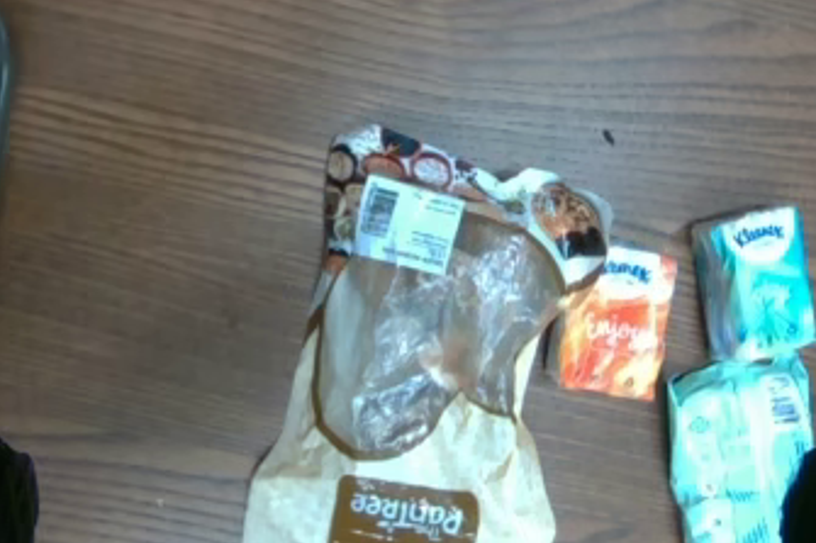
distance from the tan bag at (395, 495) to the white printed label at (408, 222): 130 mm.
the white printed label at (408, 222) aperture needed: 48 mm.
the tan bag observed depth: 375 mm.
